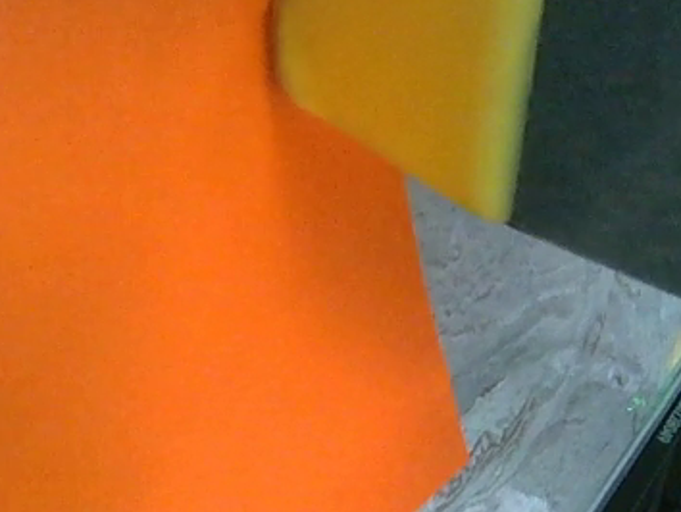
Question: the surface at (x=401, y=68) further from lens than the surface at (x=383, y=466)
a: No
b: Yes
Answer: a

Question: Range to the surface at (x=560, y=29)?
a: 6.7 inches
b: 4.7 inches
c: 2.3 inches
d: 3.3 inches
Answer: d

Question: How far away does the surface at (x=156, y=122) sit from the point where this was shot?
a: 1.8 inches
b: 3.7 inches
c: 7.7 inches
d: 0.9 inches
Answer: b

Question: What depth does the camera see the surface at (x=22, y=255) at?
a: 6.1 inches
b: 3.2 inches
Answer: b

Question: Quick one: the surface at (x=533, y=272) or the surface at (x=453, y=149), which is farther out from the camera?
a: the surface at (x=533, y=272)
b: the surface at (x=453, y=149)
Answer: a

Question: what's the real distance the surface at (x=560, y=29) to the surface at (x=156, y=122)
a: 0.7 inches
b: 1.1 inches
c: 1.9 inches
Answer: c

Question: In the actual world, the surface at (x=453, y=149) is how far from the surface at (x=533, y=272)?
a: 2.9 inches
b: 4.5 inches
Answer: b

